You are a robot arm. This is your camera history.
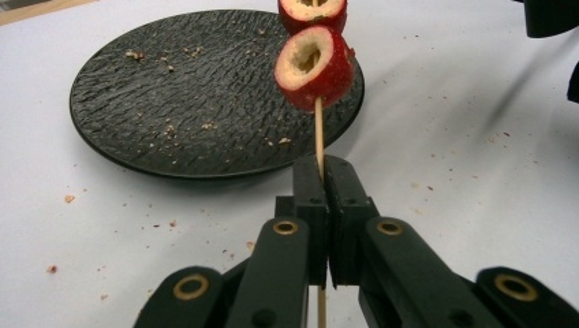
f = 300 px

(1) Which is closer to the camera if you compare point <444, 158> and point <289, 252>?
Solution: point <289, 252>
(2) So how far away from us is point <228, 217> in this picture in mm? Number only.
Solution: 167
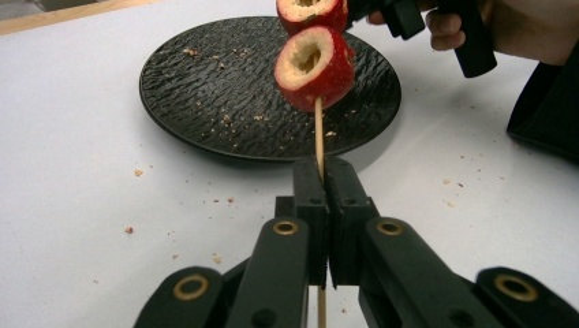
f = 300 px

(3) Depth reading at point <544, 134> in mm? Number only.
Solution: 222
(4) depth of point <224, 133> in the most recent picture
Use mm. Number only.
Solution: 200
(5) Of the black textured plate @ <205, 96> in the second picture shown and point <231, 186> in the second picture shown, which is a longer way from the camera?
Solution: black textured plate @ <205, 96> in the second picture shown
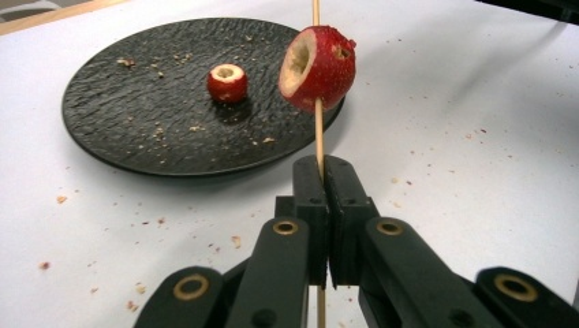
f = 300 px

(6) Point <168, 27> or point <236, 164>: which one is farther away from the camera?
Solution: point <168, 27>
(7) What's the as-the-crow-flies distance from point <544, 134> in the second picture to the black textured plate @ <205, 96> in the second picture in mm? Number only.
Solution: 260
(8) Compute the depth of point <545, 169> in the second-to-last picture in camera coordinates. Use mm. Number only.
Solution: 218
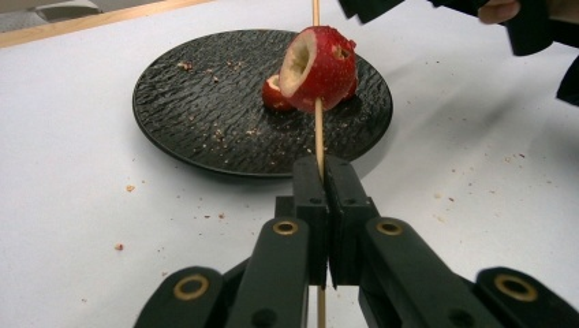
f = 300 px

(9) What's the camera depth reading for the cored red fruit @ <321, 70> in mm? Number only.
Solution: 89
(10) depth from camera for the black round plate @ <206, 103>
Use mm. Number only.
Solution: 243
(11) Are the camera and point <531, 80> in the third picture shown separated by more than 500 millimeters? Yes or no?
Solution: No
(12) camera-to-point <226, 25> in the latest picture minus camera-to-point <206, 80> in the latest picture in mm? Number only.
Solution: 105
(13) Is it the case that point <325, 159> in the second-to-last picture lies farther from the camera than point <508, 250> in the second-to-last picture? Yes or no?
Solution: No
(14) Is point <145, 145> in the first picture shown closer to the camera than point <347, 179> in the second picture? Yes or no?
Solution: No
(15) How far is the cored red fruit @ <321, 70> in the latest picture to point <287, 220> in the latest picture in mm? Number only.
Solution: 46
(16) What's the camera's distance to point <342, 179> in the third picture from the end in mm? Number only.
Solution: 90
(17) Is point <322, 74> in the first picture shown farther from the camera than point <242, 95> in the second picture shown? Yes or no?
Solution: No
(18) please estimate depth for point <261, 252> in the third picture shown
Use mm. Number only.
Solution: 63
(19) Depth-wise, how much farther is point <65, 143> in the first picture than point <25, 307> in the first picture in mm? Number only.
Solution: 65
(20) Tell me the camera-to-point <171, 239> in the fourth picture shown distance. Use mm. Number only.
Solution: 171
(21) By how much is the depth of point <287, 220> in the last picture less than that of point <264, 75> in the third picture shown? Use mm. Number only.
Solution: 182
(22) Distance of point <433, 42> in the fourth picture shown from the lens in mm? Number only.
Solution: 378
